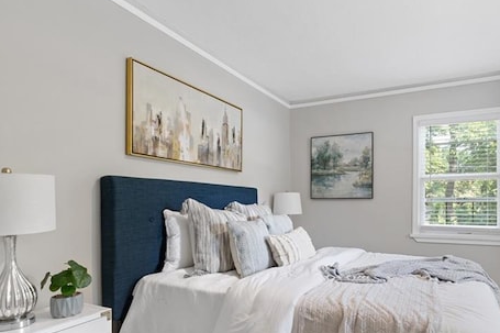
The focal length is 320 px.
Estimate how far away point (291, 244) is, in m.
2.38
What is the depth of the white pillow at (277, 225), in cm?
277.9
